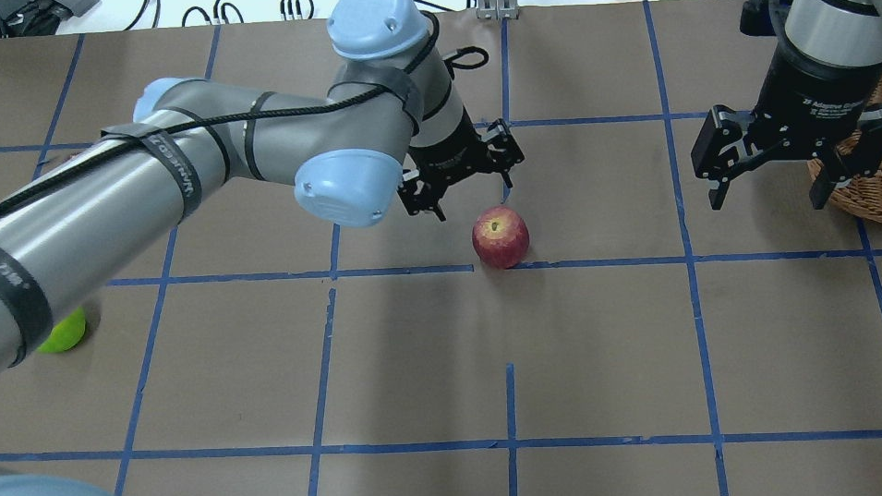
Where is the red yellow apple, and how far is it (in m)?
(501, 234), 0.840 m
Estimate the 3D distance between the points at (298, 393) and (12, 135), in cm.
67.5
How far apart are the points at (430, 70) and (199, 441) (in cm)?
55.4
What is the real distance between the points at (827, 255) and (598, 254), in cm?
30.6
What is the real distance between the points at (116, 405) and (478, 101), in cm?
65.9
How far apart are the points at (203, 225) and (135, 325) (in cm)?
16.8
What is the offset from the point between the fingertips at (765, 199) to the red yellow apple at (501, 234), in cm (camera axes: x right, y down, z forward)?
-24.1, 1.5, 24.5
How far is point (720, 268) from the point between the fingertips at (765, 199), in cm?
28.3
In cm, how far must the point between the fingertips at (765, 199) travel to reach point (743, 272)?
28.7
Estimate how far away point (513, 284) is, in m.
0.870
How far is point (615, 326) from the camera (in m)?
0.839
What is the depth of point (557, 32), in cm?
104.9
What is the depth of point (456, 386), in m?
0.820
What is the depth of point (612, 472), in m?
0.766
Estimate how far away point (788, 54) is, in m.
0.466
